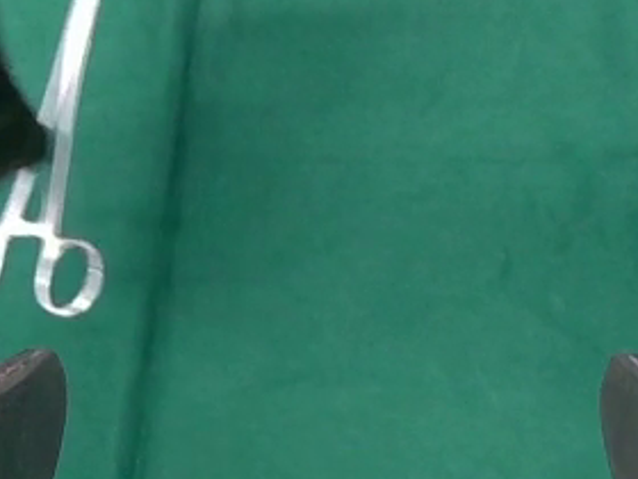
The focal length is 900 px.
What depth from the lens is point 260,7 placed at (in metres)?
0.444

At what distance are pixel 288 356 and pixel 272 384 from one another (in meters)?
0.014

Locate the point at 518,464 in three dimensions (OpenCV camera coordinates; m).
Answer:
(0.082, 0.092, 0.365)

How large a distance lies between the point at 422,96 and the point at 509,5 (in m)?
0.058

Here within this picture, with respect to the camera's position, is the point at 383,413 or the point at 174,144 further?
the point at 174,144

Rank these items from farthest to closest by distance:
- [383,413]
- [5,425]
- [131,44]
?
1. [131,44]
2. [383,413]
3. [5,425]

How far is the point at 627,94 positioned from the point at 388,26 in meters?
0.114

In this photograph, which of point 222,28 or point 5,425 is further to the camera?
point 222,28

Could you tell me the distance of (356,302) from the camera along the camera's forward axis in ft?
1.306

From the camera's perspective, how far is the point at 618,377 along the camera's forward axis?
13.9 cm

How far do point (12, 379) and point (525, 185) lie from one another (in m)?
0.297

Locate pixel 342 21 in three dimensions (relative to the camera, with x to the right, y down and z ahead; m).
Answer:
(0.012, -0.104, 0.431)

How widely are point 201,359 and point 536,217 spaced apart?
0.163 meters

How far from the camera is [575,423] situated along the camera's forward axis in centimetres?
36.2

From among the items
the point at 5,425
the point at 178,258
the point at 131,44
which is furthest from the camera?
the point at 131,44

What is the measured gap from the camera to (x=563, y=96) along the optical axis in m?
0.394

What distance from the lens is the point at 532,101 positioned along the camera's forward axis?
397 millimetres

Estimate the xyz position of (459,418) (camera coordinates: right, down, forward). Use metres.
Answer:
(0.059, 0.075, 0.375)

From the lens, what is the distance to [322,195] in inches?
16.29

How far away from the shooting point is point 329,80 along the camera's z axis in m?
0.426

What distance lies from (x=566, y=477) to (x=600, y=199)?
11.7 cm

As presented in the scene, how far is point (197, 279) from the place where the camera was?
42.1 cm

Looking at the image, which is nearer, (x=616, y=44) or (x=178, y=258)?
(x=616, y=44)
